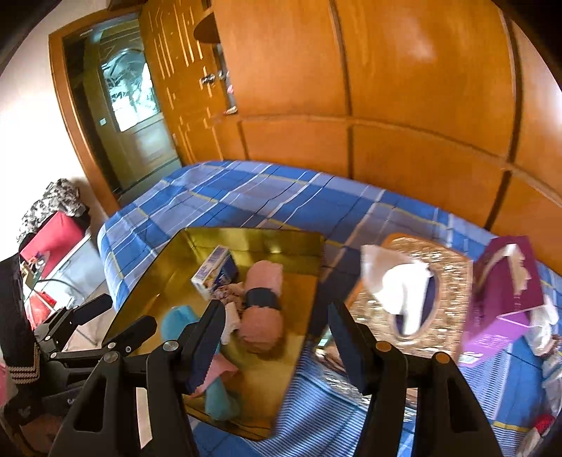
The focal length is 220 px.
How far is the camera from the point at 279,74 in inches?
16.85

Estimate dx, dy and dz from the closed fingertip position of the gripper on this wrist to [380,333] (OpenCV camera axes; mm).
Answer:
(77, 29, 10)

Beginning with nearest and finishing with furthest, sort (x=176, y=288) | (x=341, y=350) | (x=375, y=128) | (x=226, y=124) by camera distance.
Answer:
(x=341, y=350) → (x=176, y=288) → (x=375, y=128) → (x=226, y=124)

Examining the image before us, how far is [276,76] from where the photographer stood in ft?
1.434

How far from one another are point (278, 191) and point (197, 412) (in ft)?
1.542

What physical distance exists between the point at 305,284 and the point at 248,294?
0.086 meters

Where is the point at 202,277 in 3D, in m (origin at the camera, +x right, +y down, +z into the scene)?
(-0.099, 0.042, 0.278)

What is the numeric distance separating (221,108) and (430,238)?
4.319 feet

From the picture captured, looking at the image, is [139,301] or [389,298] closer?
[389,298]

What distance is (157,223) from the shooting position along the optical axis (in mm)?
528

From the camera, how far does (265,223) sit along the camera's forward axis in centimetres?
43.1

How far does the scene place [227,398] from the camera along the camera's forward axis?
17.6 centimetres

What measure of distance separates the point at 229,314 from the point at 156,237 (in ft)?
1.149

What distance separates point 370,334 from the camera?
8.0cm

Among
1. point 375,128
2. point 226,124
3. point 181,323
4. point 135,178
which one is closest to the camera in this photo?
point 181,323

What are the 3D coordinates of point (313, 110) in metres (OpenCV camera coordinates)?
(0.093, -0.333, 0.452)

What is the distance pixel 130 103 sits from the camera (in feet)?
7.331

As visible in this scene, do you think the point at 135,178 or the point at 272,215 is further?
the point at 135,178

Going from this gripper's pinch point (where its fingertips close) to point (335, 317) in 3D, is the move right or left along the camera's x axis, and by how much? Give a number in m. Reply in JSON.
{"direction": "right", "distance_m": 0.029}

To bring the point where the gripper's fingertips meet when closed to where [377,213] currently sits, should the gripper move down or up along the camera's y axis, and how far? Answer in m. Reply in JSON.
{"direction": "up", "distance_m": 0.100}

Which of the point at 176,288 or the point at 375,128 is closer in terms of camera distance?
the point at 176,288

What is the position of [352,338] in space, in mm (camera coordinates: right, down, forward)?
(31, 38, 79)

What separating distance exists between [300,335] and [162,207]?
561 mm

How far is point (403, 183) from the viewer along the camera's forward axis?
1.385ft

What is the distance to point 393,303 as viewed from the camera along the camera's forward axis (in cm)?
14.1

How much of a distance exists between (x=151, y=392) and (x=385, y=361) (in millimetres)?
80

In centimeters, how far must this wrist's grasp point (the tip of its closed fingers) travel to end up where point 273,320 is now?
12.3
